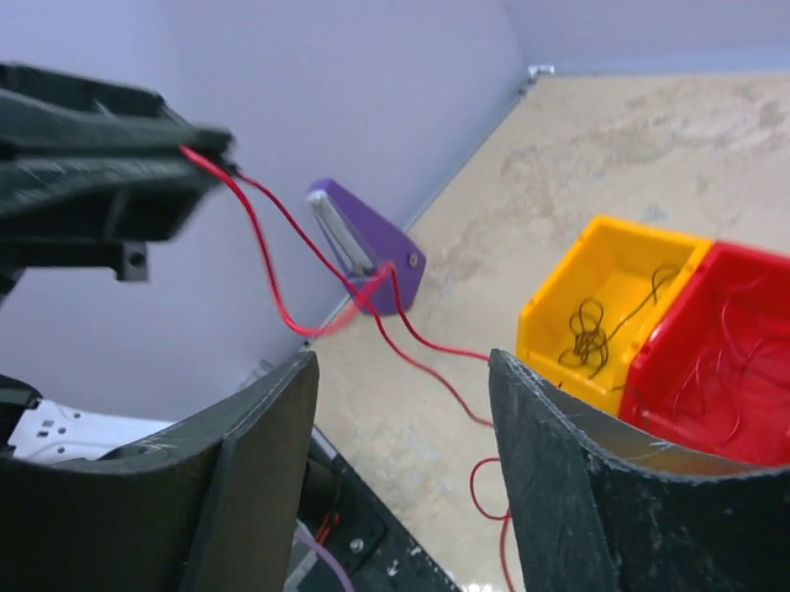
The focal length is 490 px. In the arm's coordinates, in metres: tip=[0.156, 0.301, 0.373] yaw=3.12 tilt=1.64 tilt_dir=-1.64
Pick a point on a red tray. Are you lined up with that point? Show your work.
Red tray: at (709, 376)
Where the gripper would land, going straight down: below the image
Offset right in the image ~ 0.110 m
Offset up in the image ~ 0.165 m
Image right, in the arm's axes = (cos(yaw), sin(yaw)) = (cos(3.12), sin(3.12)) = (-1.000, 0.022)
Image up, in the arm's axes = (-sin(yaw), cos(yaw)) = (-0.022, -1.000)
Move = offset right * image right + offset up * image up = 0.110 * (-1.000, 0.022) + 0.165 * (-0.022, -1.000) = (-0.114, -0.163) m
Target = tip + move = (0.156, 0.301) + (-0.114, -0.163) = (0.042, 0.138) m
Distance to move = sqrt((-0.114)**2 + (-0.163)**2) = 0.199 m
Lined up (within 0.02 m)? 0.199 >= 0.02, so no
